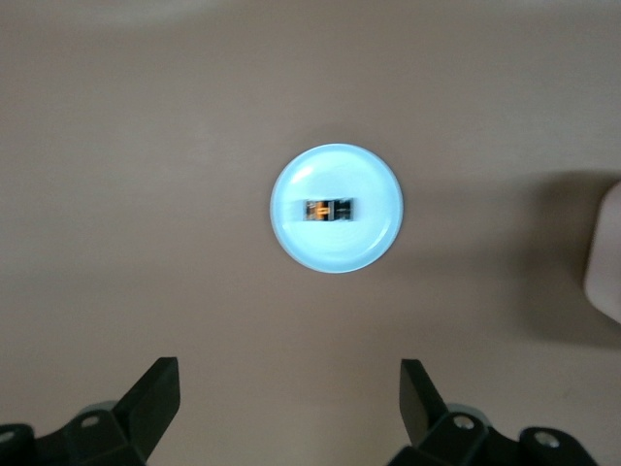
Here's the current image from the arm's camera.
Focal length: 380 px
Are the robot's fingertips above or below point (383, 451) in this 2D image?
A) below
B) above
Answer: B)
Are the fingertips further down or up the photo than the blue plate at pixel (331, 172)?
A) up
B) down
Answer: B)
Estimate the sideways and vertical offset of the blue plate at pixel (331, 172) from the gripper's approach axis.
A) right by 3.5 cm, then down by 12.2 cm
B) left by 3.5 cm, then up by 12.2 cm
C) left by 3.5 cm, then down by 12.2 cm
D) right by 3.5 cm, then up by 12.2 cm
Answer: D)
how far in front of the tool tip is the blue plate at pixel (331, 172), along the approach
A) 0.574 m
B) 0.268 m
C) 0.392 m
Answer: C)
